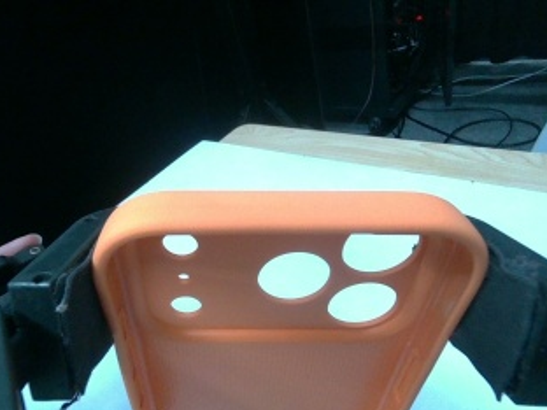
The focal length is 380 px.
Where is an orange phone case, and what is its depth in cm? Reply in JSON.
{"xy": [241, 353], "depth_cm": 9.2}
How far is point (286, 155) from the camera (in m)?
0.517
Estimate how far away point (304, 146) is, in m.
0.554
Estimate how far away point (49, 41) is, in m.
0.929
